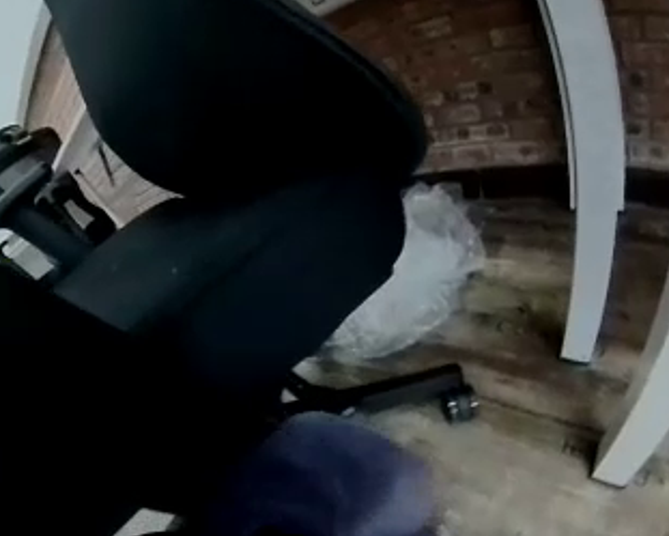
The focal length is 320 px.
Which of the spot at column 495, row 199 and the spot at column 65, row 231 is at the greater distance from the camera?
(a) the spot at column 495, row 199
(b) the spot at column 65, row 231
(a) the spot at column 495, row 199
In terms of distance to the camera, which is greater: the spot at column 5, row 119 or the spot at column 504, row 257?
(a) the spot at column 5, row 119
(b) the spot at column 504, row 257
(a) the spot at column 5, row 119
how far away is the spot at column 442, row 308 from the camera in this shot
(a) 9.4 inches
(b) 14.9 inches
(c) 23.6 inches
(c) 23.6 inches
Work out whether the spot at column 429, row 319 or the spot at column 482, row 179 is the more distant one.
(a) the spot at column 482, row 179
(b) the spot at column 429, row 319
(a) the spot at column 482, row 179
